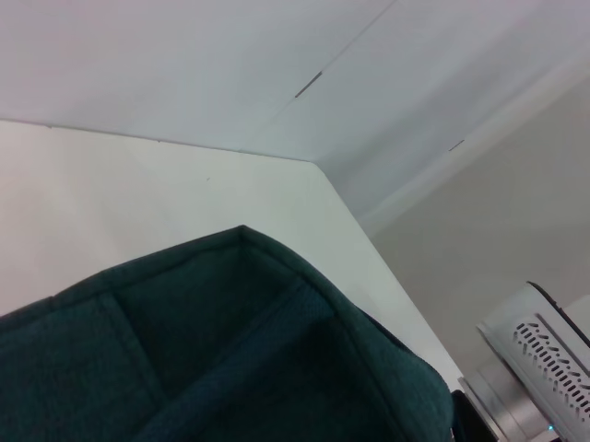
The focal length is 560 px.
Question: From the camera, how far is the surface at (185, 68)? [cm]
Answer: Its depth is about 49.7 centimeters.

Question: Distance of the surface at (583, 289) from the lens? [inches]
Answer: The camera is 54.1 inches from the surface at (583, 289).

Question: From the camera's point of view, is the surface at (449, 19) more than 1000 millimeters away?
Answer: no

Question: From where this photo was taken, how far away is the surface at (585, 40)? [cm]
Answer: About 104.7 centimeters from the camera.

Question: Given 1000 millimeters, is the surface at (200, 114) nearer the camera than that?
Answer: yes

